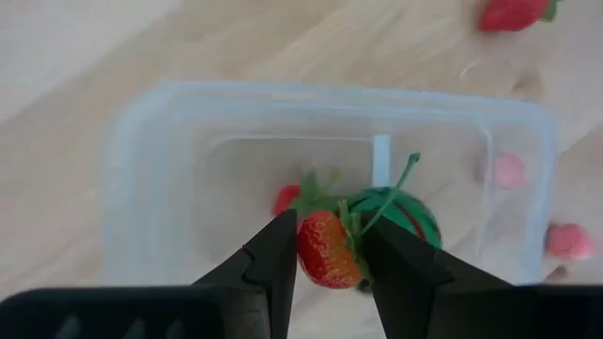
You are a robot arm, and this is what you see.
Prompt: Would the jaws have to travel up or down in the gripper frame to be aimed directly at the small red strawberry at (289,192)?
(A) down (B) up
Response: A

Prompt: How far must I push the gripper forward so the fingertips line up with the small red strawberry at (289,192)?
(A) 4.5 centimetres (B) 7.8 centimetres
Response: B

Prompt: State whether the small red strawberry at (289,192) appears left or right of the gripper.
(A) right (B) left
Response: B

